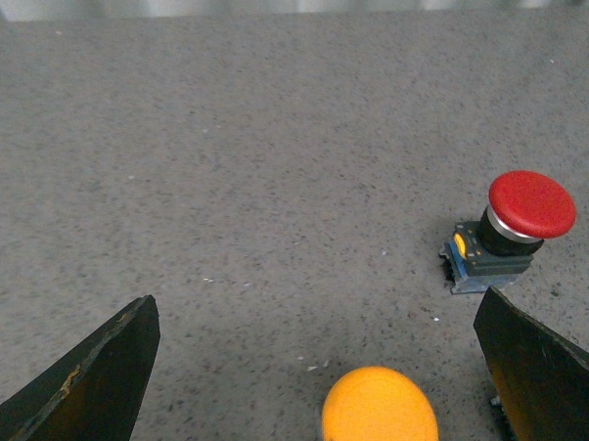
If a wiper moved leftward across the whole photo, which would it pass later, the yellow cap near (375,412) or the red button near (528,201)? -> the yellow cap
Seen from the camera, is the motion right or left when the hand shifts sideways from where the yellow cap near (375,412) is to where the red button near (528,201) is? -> right
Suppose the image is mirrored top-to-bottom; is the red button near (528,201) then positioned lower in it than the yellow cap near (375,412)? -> yes
